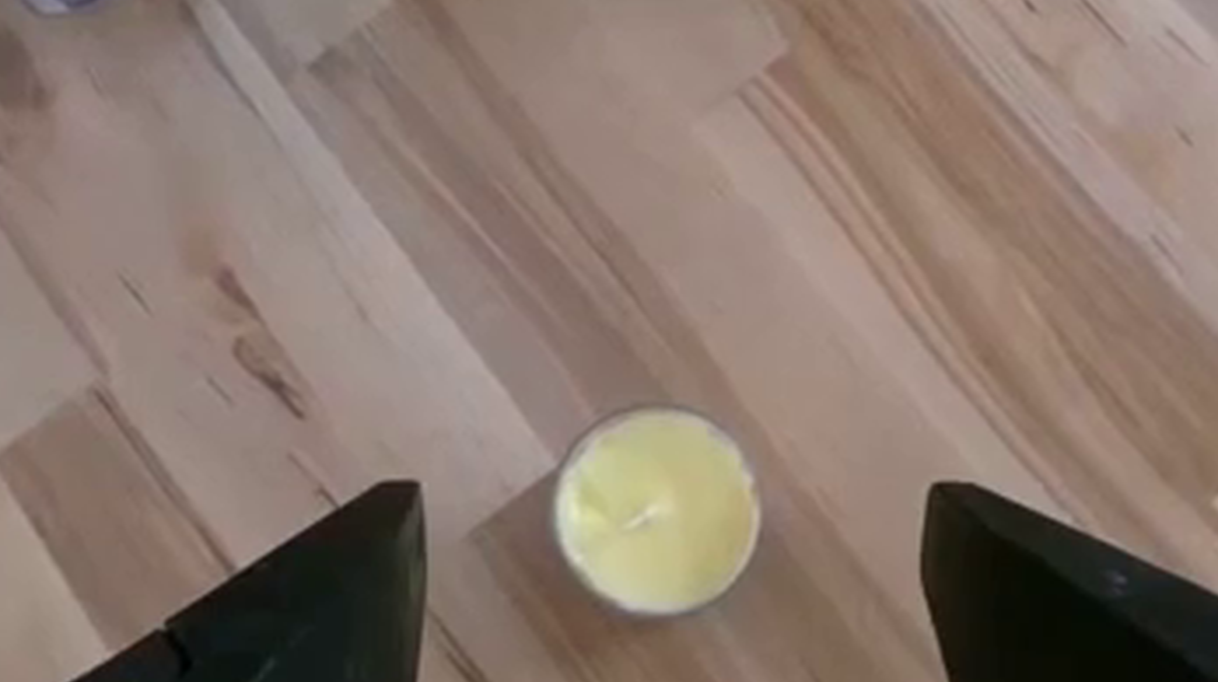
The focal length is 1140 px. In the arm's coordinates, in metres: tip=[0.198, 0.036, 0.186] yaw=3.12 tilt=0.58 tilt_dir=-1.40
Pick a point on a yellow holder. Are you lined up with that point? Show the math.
Yellow holder: pixel (659, 512)
Spot straight below the gripper: (726, 551)
Gap right in the image ≈ -0.016 m
Gap up in the image ≈ 0.009 m
Image right, in the arm's axes = (cos(yaw), sin(yaw)) = (cos(3.12), sin(3.12)) = (-1.000, 0.022)
Image up, in the arm's axes = (-sin(yaw), cos(yaw)) = (-0.022, -1.000)
Move = gap right · image right + gap up · image up = -0.016 · (-1.000, 0.022) + 0.009 · (-0.022, -1.000) = (0.016, -0.009) m
New position = tip + move = (0.198, 0.036) + (0.016, -0.009) = (0.214, 0.027) m
Distance to move = √(0.016² + (-0.009)²) = 0.018 m
Lined up (within 0.02 m)? 0.018 < 0.02, so yes
